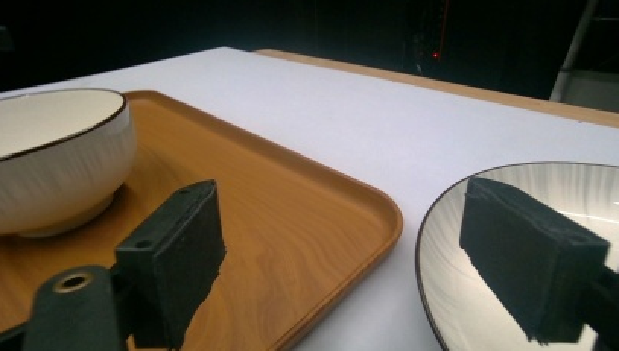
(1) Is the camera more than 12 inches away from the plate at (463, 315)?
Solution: no
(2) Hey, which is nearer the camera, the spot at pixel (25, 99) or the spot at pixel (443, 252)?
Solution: the spot at pixel (443, 252)
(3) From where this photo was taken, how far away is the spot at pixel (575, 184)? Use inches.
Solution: 7.0 inches
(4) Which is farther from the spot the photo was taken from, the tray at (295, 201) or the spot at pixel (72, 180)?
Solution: the tray at (295, 201)
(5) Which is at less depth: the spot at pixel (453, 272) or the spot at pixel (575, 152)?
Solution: the spot at pixel (453, 272)
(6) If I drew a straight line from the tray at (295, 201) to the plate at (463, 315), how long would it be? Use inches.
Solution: 4.5 inches
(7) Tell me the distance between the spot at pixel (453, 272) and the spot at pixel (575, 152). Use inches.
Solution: 7.2 inches
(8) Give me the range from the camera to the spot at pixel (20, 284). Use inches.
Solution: 6.6 inches
